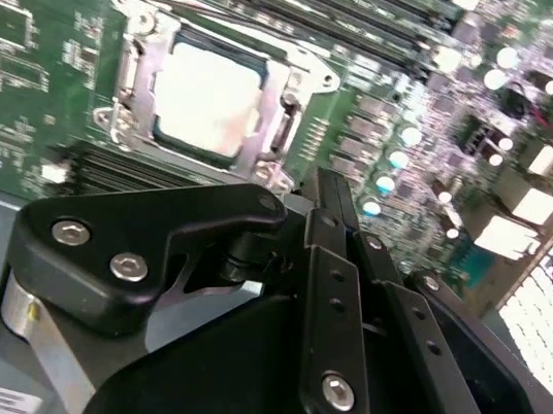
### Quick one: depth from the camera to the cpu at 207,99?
18.6 cm

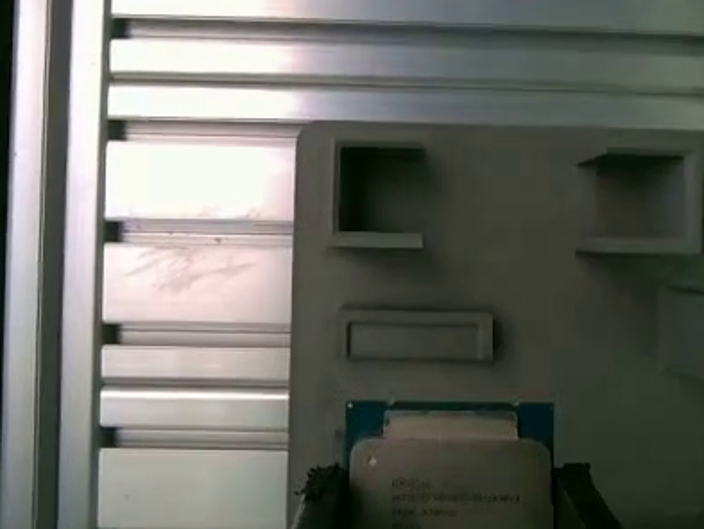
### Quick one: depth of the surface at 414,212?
27.2 cm

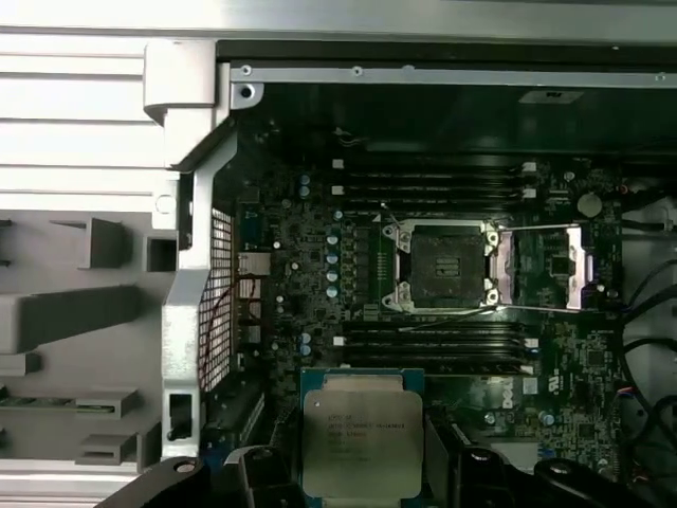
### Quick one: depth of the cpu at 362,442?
14.9 cm

